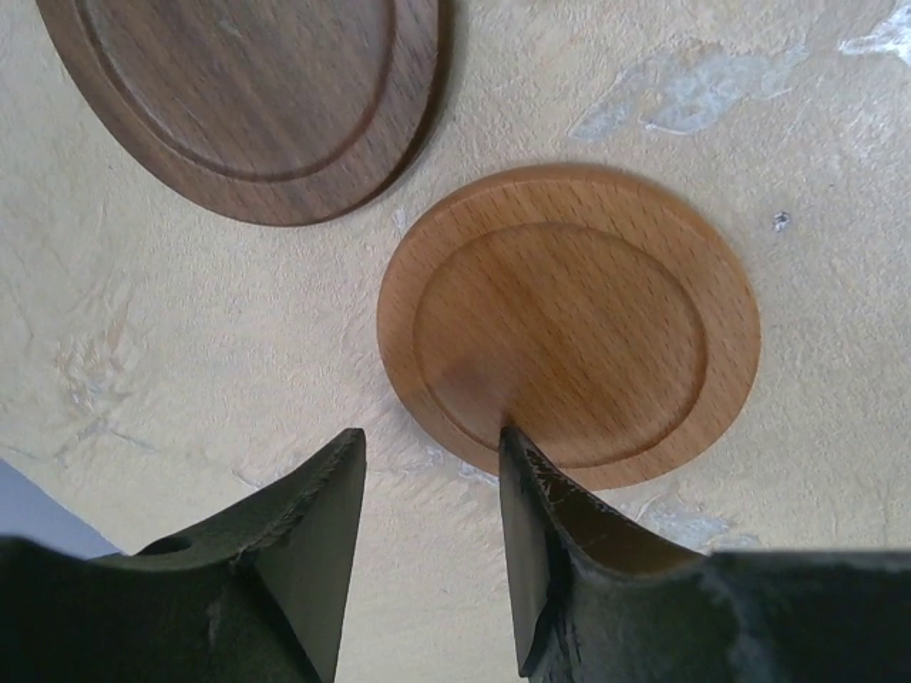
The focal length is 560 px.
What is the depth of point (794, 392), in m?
0.130
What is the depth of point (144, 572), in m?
0.042
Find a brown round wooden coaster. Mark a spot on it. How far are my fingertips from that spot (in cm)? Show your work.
Where the fingertips would meet: pixel (431, 439), depth ≈ 14.8 cm
Brown round wooden coaster: pixel (561, 302), depth ≈ 12.4 cm
Ahead = object depth − fingertip depth = 12.4 − 14.8 = -2.4 cm
Right of the fingertips ≈ 3.0 cm
Down from the fingertips ≈ -3.5 cm
Distance = √(ahead² + right² + down²) = √((-2.4)² + 3.0² + (-3.5)²) = 5.2 cm
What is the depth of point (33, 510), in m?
0.255
